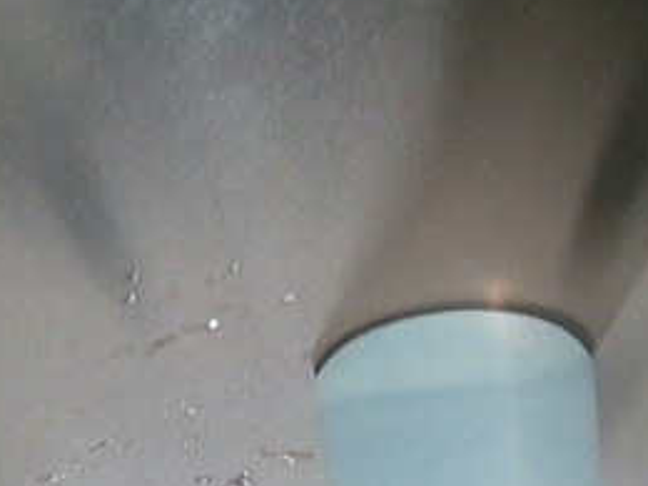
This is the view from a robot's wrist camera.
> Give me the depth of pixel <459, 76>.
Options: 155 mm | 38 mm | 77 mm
155 mm
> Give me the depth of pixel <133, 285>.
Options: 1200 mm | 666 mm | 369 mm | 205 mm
205 mm
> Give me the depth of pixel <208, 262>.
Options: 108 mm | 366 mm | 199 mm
199 mm
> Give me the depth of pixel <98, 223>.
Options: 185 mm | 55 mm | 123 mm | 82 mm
185 mm
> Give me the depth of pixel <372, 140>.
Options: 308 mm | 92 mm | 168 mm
168 mm
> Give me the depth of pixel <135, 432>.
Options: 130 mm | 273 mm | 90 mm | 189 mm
273 mm
